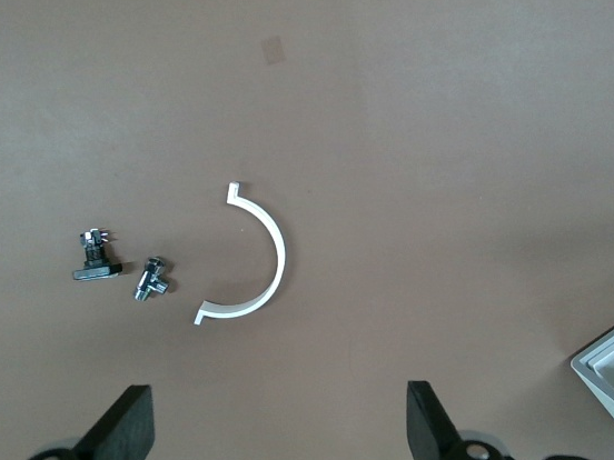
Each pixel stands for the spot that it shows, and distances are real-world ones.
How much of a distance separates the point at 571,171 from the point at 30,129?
680 mm

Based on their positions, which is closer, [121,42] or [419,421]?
[419,421]

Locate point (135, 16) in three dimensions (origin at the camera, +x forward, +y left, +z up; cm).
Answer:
(51.0, 20.5, 25.5)

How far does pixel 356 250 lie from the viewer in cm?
56.0

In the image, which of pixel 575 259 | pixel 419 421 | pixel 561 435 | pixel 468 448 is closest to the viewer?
pixel 468 448

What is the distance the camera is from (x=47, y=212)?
1.841 ft

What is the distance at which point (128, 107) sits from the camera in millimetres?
532

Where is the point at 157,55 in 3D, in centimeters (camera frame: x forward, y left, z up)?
(51.9, 18.1, 21.1)

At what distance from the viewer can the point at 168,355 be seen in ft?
1.96

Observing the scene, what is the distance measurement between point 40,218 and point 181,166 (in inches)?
8.00

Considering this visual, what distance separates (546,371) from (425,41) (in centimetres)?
46.6

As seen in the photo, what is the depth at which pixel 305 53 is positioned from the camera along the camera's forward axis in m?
0.51

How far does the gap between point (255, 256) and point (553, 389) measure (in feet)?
1.48

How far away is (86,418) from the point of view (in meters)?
0.62

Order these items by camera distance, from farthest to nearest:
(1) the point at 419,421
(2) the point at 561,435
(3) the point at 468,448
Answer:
(2) the point at 561,435, (1) the point at 419,421, (3) the point at 468,448

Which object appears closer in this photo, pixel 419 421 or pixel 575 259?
pixel 419 421

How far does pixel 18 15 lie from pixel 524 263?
2.294 feet

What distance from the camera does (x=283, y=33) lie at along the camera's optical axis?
510 mm

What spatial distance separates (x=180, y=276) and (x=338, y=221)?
0.22 m

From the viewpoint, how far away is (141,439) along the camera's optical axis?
0.14 metres

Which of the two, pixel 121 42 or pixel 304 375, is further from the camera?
pixel 304 375

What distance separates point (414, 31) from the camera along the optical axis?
505mm

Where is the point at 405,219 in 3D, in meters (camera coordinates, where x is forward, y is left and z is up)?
(0.550, -0.126, 0.013)
